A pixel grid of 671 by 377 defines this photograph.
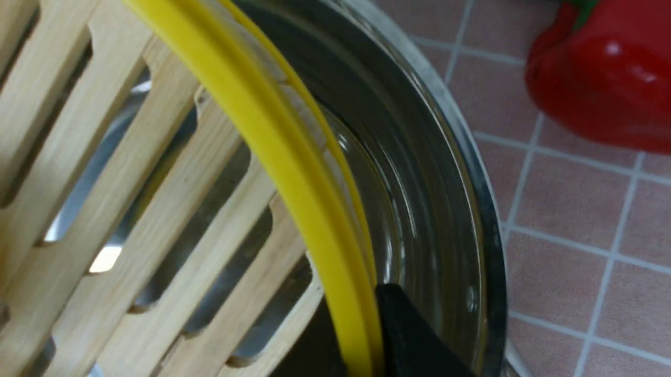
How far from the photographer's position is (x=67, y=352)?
0.126 m

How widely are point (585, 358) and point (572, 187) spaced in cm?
8.1

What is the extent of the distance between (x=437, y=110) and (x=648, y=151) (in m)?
0.111

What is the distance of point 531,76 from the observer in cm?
22.1

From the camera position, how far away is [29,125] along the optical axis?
0.367 feet

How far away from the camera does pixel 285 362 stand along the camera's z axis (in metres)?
0.080

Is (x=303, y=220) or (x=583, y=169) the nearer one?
(x=303, y=220)

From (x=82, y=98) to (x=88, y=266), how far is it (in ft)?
0.137

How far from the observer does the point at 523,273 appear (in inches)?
9.06

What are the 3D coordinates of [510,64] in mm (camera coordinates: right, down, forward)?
(83, -67, 241)

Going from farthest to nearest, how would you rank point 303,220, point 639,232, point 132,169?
point 639,232 → point 132,169 → point 303,220

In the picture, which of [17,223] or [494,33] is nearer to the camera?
[17,223]

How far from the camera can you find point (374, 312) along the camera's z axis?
0.082m

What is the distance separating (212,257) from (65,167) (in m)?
0.041

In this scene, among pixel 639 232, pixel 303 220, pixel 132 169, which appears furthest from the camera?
pixel 639 232

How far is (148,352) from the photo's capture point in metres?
0.124

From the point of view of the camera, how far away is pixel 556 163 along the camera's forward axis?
0.233 meters

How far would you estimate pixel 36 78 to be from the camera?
0.359 ft

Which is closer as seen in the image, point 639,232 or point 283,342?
point 283,342

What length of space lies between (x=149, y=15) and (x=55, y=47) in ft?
0.188

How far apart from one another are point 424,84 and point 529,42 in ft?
0.347

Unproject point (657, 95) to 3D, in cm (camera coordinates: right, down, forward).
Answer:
(10.9, -3.6, 16.7)

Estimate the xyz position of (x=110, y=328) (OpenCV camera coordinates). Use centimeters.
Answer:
(-6.0, 3.4, 12.3)
